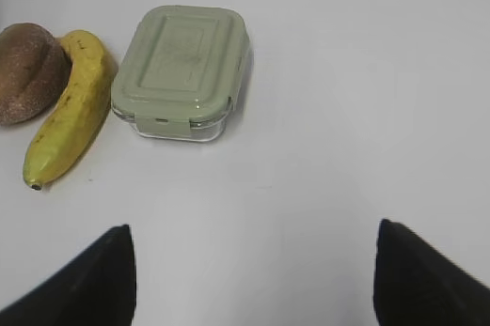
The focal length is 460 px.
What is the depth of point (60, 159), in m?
0.394
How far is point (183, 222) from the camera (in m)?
0.384
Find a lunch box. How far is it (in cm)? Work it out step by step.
Pixel: (182, 69)
Opposite edges: (126, 53), (240, 90)
Span in the image = √((240 − 126)² + (90 − 53)²) = 120 px
Real span ≈ 10.9 cm
Depth = focal length × real span / span in the image = 460 × 10.9 / 120 = 41.8 cm
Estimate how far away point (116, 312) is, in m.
0.105
